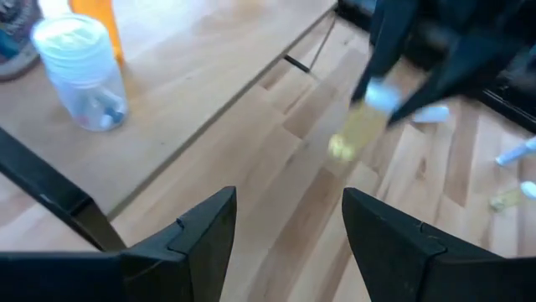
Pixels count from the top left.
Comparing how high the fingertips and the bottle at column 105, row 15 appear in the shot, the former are lower.
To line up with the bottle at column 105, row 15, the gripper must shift left.
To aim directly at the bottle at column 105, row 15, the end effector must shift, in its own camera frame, up.
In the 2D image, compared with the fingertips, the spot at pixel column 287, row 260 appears lower.
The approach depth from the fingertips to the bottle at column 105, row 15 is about 9 centimetres.
